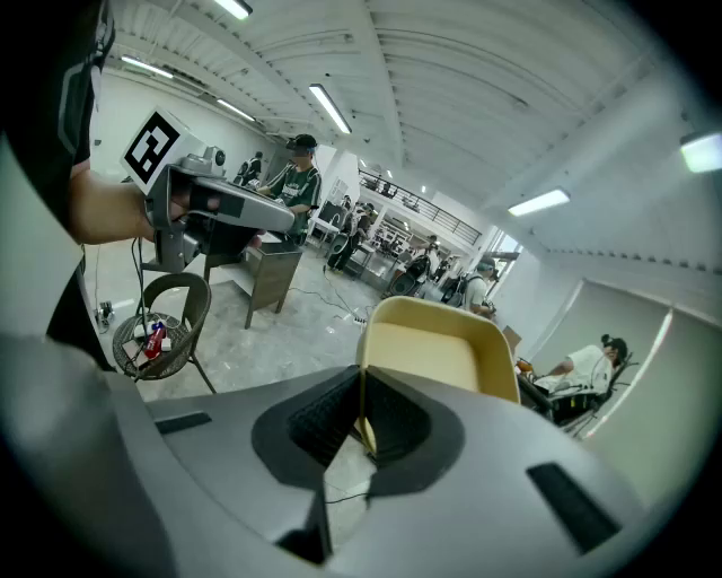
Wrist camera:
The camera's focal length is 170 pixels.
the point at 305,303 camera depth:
2.1 m
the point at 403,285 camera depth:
2.9 m
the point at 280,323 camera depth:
1.6 m
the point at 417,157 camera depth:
2.7 m
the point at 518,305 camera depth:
3.0 m
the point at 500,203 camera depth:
2.5 m
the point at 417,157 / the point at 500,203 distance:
1.8 m
